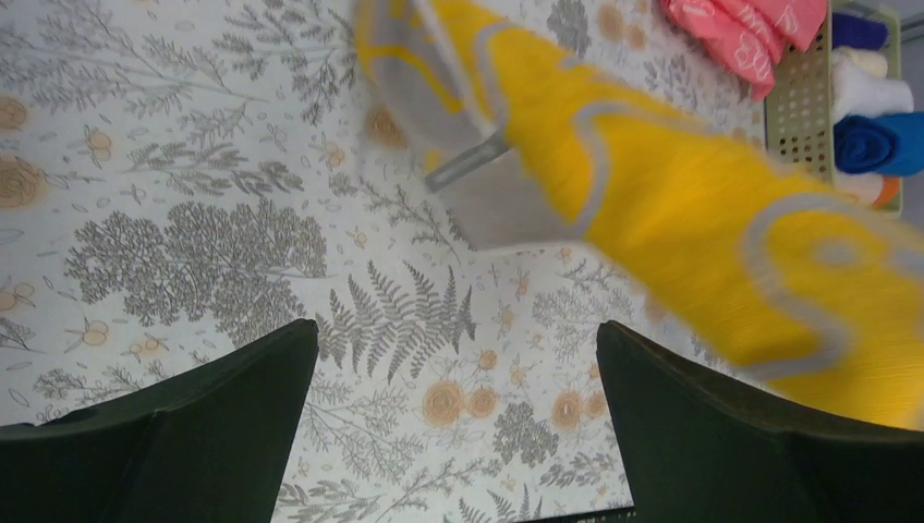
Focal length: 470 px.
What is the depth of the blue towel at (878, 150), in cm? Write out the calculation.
Real size ~ 6.5 cm
Edges: (878, 118), (878, 172)
Apparent size = 172 - 118 = 54 px
Distance = focal length * real size / apparent size = 470 * 6.5 / 54 = 56.6 cm
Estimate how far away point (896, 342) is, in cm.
18.1
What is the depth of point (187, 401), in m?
0.081
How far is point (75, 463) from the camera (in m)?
0.057
